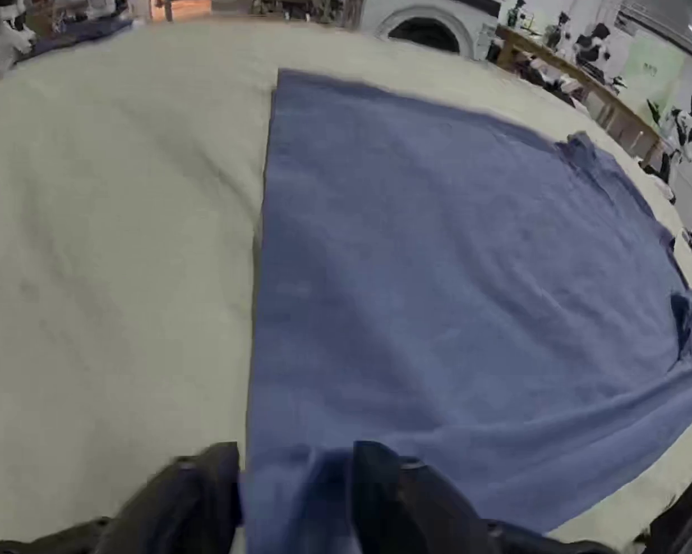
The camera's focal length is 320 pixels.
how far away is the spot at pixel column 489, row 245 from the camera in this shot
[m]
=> 0.234 m from the camera.
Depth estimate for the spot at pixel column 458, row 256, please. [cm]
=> The camera is 21.8 cm from the spot at pixel column 458, row 256.
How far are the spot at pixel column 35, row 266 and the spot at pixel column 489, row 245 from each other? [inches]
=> That's roughly 12.6 in.
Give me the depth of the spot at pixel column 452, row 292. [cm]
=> Approximately 19.8 cm.
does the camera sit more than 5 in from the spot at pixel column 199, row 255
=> yes
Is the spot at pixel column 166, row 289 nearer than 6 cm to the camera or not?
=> no
